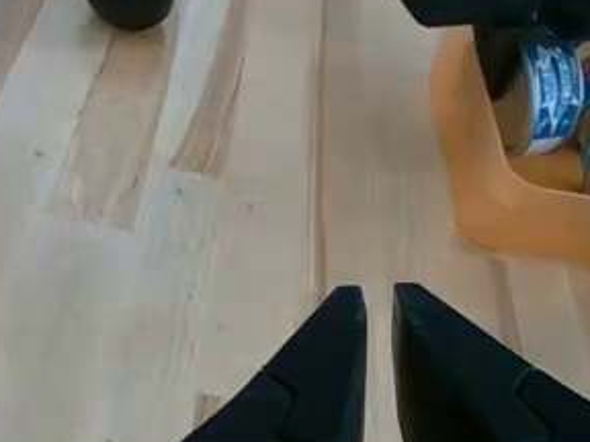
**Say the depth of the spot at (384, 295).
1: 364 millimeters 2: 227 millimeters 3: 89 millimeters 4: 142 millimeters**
1

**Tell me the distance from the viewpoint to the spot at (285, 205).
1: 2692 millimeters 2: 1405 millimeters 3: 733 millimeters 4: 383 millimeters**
4

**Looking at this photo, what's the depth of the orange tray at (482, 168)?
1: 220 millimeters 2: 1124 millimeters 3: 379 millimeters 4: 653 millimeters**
3

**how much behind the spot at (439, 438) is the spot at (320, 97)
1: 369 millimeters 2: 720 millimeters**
1

